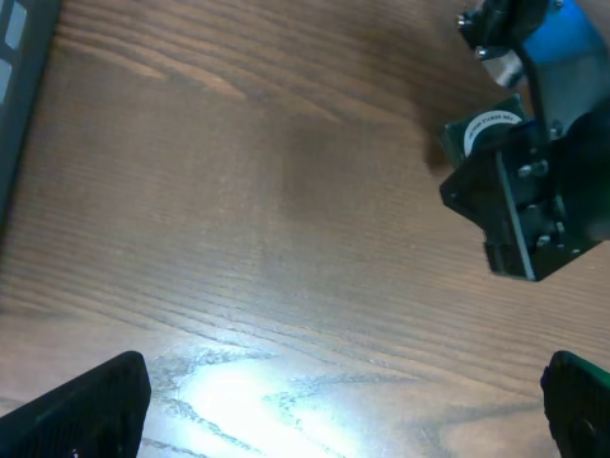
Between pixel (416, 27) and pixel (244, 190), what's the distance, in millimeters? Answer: 189 millimeters
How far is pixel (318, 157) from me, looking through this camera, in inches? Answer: 12.5 inches
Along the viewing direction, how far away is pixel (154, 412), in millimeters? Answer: 302 millimeters
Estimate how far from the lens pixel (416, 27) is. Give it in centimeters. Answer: 32.5 centimeters
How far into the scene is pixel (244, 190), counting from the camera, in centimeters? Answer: 31.4 centimeters
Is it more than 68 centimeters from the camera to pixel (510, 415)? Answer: no
